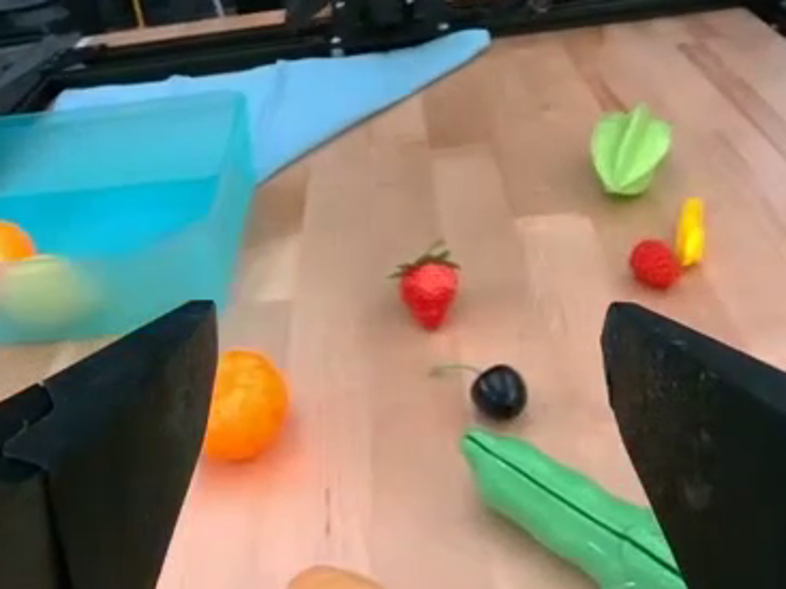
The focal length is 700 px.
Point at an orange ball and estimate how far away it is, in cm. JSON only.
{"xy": [247, 418], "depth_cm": 30.7}
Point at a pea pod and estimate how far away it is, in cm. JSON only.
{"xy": [594, 527], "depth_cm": 24.8}
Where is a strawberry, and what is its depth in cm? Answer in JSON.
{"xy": [427, 277], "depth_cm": 37.2}
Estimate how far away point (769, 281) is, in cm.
37.0
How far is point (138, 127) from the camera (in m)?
0.530
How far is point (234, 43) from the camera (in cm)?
73.9
